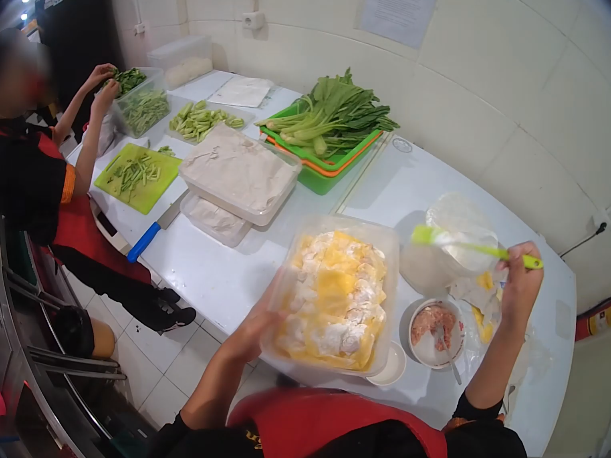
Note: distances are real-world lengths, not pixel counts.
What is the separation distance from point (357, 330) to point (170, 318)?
1.321 metres

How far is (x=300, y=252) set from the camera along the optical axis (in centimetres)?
40.7

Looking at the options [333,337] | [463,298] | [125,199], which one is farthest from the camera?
[125,199]

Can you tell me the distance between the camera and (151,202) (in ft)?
1.934

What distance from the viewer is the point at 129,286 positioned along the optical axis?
1222 mm

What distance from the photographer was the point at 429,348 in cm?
44.7

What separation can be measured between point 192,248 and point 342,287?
39.1 centimetres

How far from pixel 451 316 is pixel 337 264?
0.329 metres

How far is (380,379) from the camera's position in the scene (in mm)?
404

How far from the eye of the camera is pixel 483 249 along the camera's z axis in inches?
10.10

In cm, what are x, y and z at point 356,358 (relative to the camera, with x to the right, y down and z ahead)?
(6.8, 17.3, 29.4)

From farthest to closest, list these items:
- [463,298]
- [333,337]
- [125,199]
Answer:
[125,199], [463,298], [333,337]

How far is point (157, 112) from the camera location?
0.748 metres

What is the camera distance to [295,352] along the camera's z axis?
0.305 metres

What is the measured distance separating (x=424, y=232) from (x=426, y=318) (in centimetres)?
21.9

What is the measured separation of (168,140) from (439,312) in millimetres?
940

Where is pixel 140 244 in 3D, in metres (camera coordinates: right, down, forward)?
(-0.413, 0.038, 0.520)

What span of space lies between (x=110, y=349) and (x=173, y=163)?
138.9 centimetres

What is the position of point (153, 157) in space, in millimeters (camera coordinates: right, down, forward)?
(-491, -231, 664)

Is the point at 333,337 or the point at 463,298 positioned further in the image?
the point at 463,298

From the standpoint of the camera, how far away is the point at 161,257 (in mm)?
529

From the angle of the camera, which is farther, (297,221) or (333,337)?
(297,221)
